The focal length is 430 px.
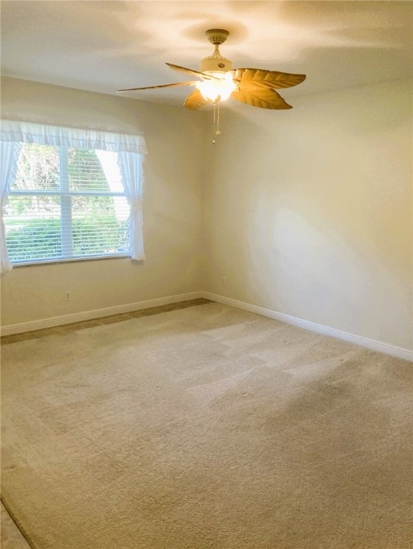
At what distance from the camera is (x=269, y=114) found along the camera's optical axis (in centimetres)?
488

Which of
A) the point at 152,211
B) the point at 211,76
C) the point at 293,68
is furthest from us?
the point at 152,211

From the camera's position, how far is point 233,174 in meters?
5.41

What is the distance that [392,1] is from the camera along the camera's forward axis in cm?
225

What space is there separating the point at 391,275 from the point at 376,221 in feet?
1.77

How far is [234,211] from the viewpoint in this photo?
215 inches

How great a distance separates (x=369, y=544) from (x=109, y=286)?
12.8 ft

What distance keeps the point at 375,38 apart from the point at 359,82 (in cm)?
122

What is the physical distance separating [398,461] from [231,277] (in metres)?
3.42

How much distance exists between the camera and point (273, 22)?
8.44 feet

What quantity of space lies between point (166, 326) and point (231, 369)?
1323 mm

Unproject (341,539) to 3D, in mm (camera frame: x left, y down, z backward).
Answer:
(-629, 1230, -1981)

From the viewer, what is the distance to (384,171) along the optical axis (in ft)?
13.1

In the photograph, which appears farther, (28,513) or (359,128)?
(359,128)

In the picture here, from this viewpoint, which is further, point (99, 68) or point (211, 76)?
point (99, 68)

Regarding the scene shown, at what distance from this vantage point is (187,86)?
4.20m

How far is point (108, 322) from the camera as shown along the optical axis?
195 inches

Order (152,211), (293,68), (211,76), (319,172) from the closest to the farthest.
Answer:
(211,76)
(293,68)
(319,172)
(152,211)

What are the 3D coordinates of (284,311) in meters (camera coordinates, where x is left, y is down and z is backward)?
(-0.93, 0.44, -5.10)

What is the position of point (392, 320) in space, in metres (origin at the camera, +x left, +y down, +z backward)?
(-1.79, 0.44, -4.11)

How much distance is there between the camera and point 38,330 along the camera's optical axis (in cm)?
461

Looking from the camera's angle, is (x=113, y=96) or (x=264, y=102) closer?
(x=264, y=102)

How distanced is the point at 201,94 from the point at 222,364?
2.26 metres
